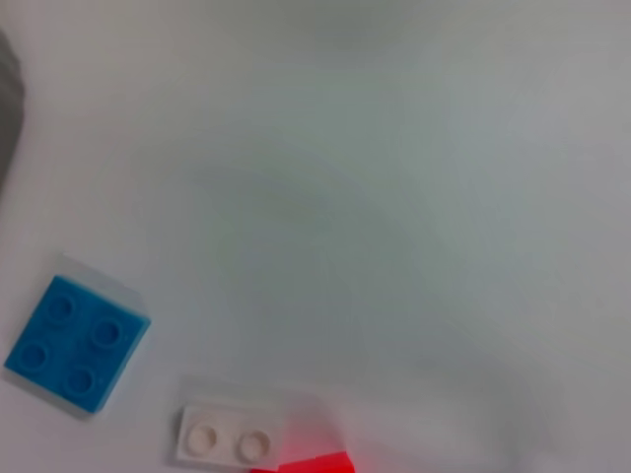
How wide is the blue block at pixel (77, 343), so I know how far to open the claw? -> Around 3.1 cm
